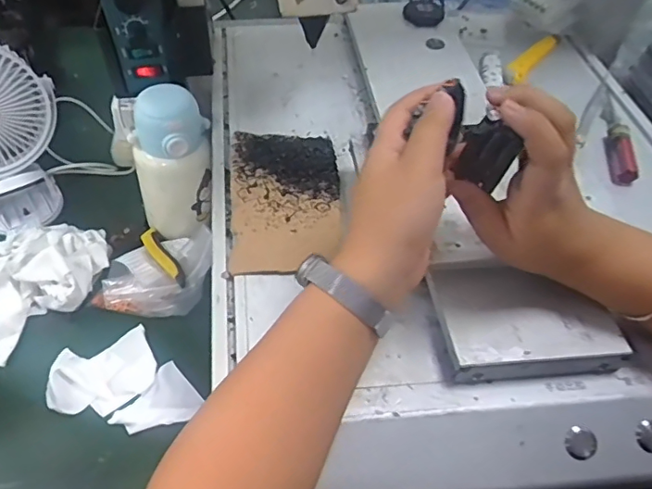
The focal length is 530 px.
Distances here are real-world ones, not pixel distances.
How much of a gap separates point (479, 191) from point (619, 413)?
0.609ft

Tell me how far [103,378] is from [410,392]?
0.306 m

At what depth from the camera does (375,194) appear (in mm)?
304

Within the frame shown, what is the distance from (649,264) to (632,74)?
30.5 cm

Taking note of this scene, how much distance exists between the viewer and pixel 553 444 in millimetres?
369

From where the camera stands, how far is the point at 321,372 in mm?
307

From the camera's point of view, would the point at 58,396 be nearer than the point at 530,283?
No

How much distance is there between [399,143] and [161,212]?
0.347 meters

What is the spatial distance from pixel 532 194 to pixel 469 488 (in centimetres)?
19.4

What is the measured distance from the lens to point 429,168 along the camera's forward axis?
304 millimetres

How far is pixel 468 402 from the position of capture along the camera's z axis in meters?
0.371

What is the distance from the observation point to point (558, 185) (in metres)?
0.320

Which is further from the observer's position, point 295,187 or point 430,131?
point 295,187

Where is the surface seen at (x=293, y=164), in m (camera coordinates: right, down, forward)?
(-0.031, -0.074, 0.492)

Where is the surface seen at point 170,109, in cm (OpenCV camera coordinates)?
(-15.3, -13.3, 51.3)

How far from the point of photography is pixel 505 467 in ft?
1.187

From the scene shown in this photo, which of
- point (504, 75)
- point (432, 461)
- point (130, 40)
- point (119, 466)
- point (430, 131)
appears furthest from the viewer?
point (504, 75)

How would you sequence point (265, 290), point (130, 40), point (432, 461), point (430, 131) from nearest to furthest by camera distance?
point (430, 131), point (432, 461), point (265, 290), point (130, 40)

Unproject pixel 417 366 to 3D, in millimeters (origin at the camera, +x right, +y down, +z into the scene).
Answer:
(65, 88, 390)

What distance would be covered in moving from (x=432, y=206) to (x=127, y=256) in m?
0.406

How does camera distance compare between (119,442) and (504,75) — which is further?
(504,75)

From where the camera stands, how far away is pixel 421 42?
1.968 ft

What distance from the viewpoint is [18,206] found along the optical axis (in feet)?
2.052
